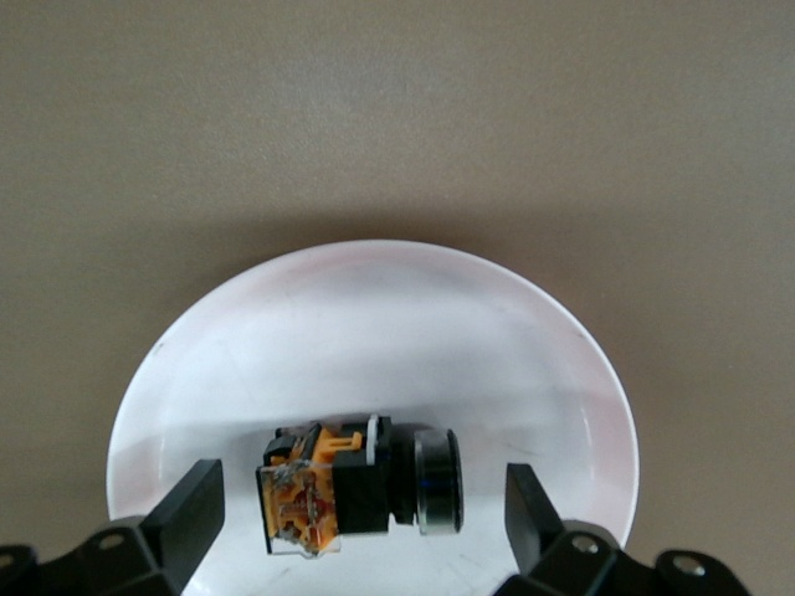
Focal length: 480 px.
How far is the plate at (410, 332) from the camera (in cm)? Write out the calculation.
Actual size ≈ 17.3 cm
Opposite edges: (117, 418), (630, 416)
Size in pixels = √((630 − 117)² + (418 − 416)²) = 513 px
Distance = focal length × actual size ÷ size in pixels = 480 × 17.3 ÷ 513 = 16.2 cm
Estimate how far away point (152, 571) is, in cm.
9.6
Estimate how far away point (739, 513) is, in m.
0.200
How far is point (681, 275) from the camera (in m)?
0.176
